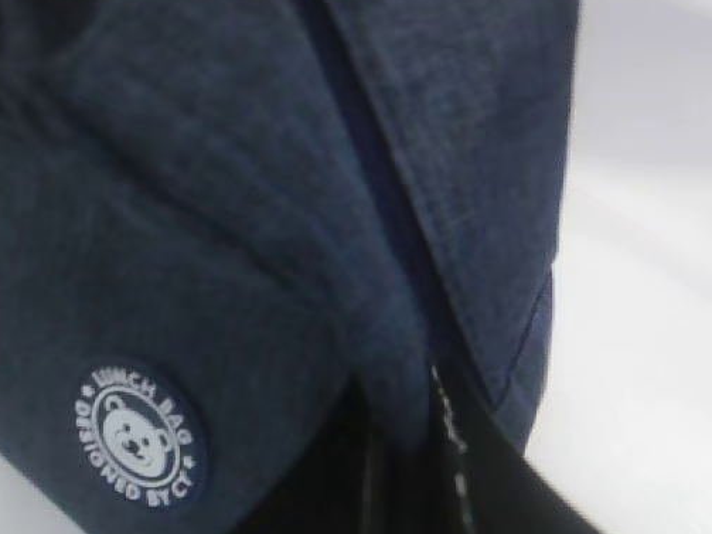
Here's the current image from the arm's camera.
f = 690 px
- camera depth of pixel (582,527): 7.2 centimeters
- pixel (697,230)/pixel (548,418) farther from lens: pixel (697,230)
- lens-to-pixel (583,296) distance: 26.4 centimeters
